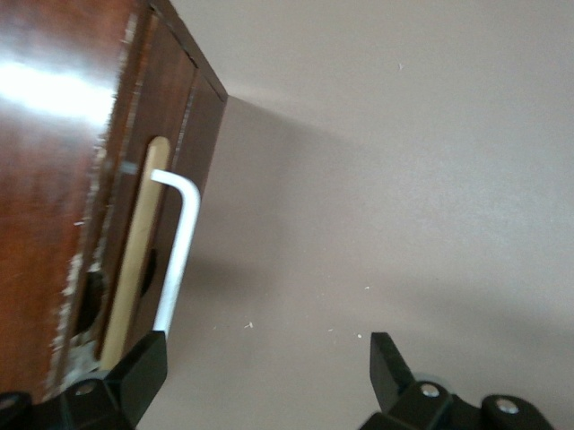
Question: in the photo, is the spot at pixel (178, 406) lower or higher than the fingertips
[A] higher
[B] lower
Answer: B

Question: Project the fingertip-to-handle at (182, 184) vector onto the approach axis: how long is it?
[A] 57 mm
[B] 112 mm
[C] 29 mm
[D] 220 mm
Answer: A

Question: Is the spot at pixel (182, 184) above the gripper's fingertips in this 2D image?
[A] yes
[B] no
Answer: A

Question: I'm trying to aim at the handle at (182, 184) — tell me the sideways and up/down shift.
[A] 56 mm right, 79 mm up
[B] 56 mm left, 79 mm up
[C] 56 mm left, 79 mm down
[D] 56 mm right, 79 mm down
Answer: B

